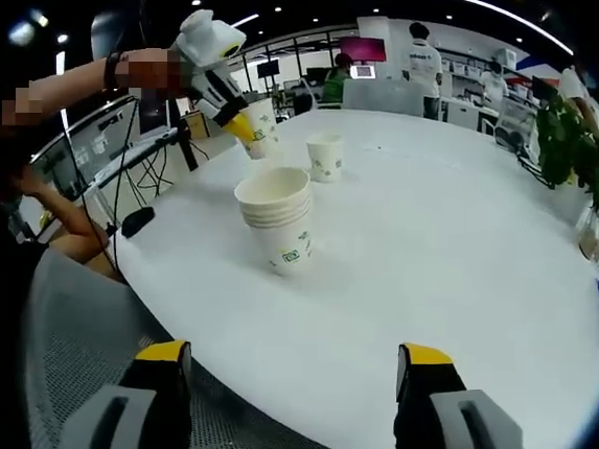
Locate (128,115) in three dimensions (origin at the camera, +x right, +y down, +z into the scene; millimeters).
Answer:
(-4035, -2718, 3569)

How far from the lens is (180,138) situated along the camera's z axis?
621 mm

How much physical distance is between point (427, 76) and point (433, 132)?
1.74 metres

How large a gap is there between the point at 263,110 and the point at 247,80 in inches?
212.42

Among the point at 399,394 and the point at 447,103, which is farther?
the point at 447,103

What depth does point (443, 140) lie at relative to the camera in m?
0.60

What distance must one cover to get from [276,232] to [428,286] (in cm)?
18.3

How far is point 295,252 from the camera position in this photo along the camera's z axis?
0.775 feet

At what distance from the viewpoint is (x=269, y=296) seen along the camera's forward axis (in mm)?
243

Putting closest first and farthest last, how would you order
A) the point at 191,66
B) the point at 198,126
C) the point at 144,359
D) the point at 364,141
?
1. the point at 144,359
2. the point at 191,66
3. the point at 364,141
4. the point at 198,126

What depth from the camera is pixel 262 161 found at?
575mm

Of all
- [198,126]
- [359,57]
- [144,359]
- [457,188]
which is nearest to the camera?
[144,359]

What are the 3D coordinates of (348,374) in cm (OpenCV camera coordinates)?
(4.6, 13.4, 16.1)

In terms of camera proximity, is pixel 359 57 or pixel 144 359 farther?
pixel 359 57

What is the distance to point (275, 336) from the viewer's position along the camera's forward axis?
0.662 feet

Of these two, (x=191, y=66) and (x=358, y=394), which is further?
(x=191, y=66)

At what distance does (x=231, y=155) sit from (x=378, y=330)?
666 millimetres

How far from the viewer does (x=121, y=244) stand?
38.3cm

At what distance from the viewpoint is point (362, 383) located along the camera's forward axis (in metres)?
0.15

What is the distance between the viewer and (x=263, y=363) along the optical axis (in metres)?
0.18

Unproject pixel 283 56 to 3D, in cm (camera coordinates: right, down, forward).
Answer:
(-34.1, -411.9, 421.1)

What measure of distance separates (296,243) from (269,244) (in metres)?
0.03

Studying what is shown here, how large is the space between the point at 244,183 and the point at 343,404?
236 millimetres
